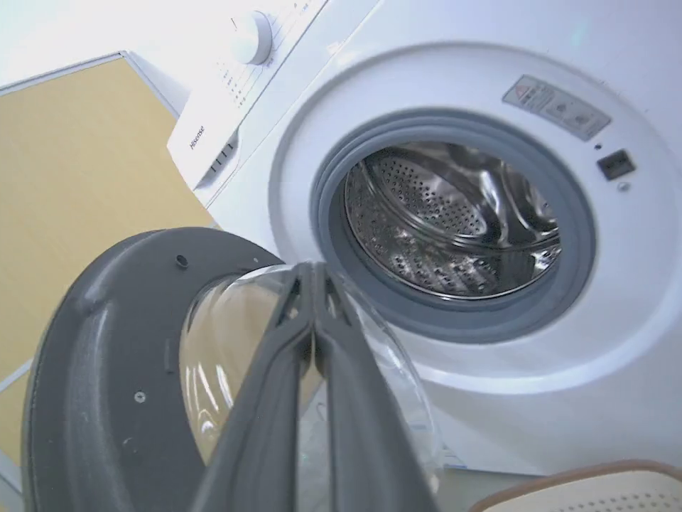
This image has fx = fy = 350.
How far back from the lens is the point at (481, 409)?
57.1 cm
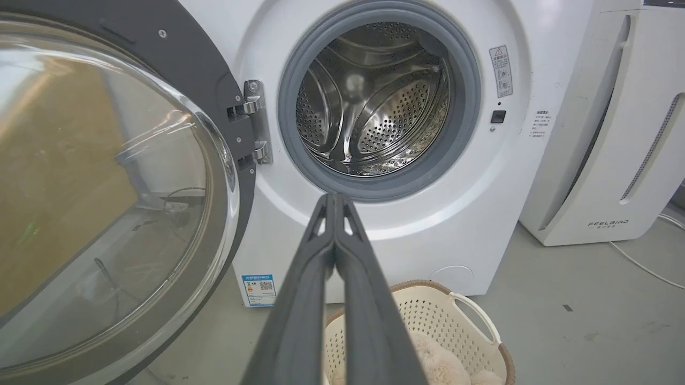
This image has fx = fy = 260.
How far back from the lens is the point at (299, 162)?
47.3 cm
